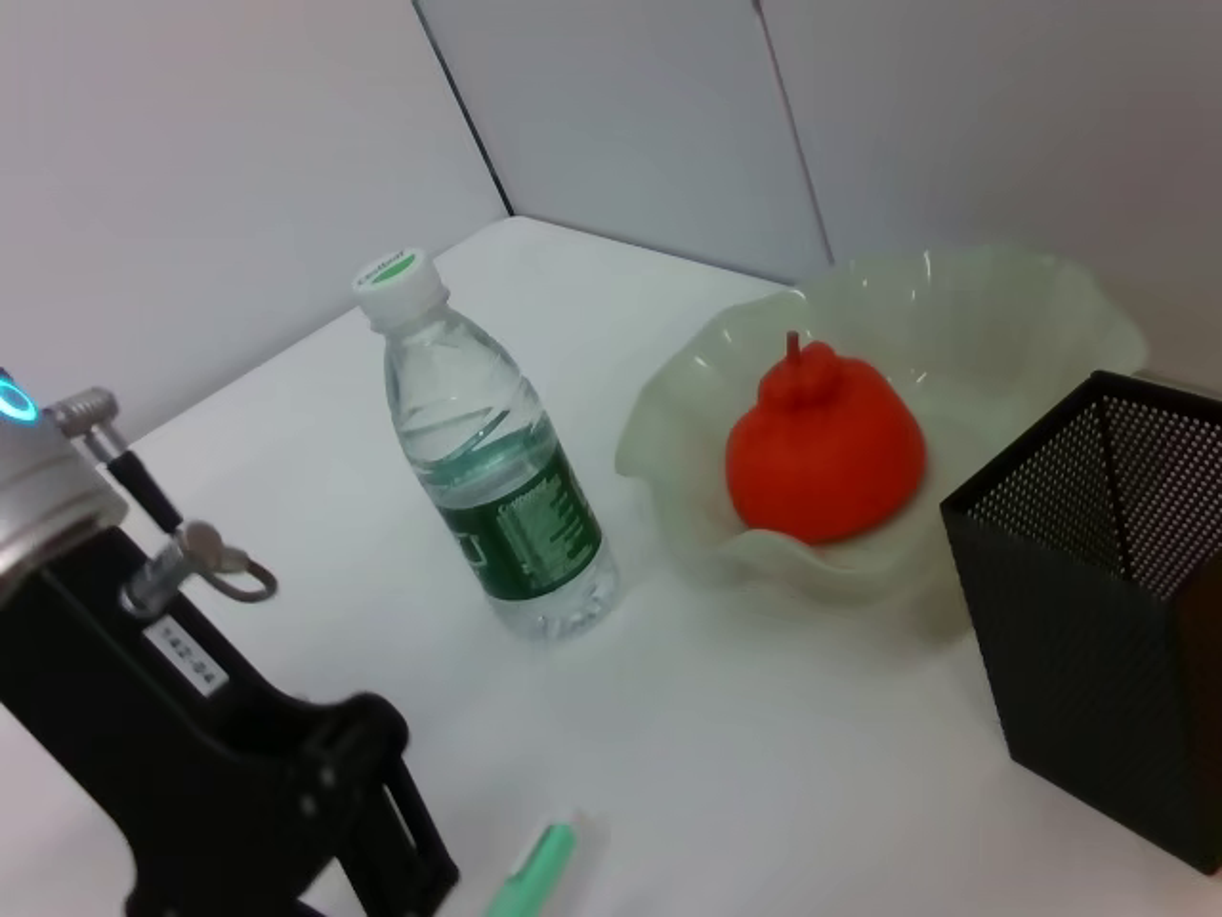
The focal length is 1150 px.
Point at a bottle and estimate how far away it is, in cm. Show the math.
Position in the image: (491, 476)
Endpoints: (386, 255), (575, 633)
Size in the image = sqrt((575 - 386)**2 + (633 - 255)**2) = 423 px
Physical size ~ 17.8 cm
Distance from the camera = focal length * physical size / size in the image = 1150 * 17.8 / 423 = 48.4 cm
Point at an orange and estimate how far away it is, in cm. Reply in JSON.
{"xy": [821, 446], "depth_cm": 46.9}
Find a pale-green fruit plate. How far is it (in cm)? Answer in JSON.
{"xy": [1064, 308], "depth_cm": 48.3}
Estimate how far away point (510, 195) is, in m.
0.95
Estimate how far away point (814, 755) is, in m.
0.41
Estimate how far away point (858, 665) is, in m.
0.43
